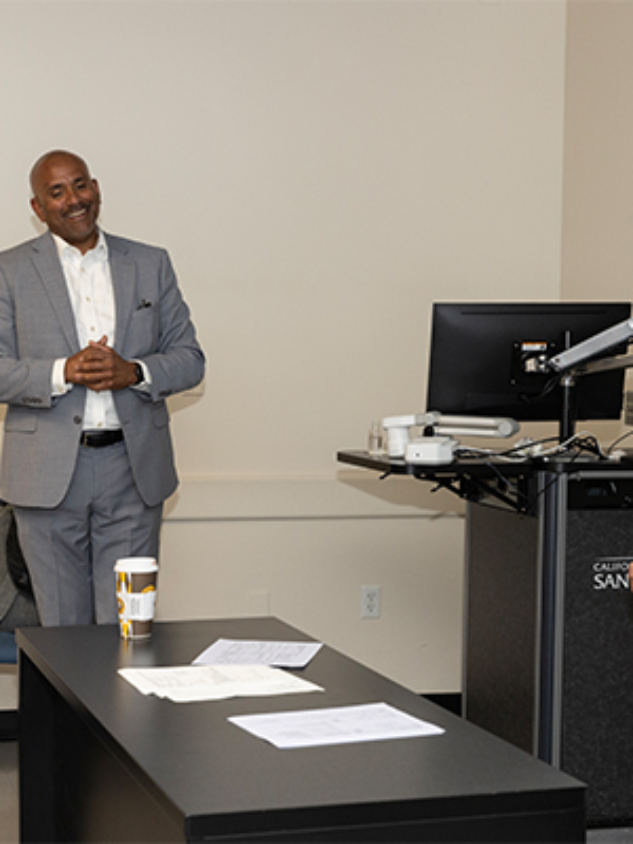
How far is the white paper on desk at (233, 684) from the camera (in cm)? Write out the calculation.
Opposite edges: (131, 686), (307, 680)
Actual span: about 27.6 cm
Span in the image = sqrt((307 - 131)^2 + (686 - 680)^2) = 176 px
Focal length: about 1200 px
Depth = focal length * actual span / span in the image = 1200 * 27.6 / 176 = 188.2 cm
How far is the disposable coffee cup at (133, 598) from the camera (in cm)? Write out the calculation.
Opposite edges: (136, 557), (136, 639)
Actual span: about 15.2 cm
Span in the image = 639 - 557 = 82 px
Depth = focal length * actual span / span in the image = 1200 * 15.2 / 82 = 222.4 cm
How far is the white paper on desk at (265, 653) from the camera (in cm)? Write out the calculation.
Opposite edges: (201, 652), (316, 655)
Actual span: about 20.0 cm
Span in the image = sqrt((316 - 201)^2 + (655 - 652)^2) = 115 px
Depth = focal length * actual span / span in the image = 1200 * 20.0 / 115 = 208.7 cm
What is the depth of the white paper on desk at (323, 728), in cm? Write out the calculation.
Opposite edges: (229, 719), (444, 732)
Actual span: about 29.2 cm
Span in the image = sqrt((444 - 229)^2 + (732 - 719)^2) = 215 px
Depth = focal length * actual span / span in the image = 1200 * 29.2 / 215 = 163.0 cm
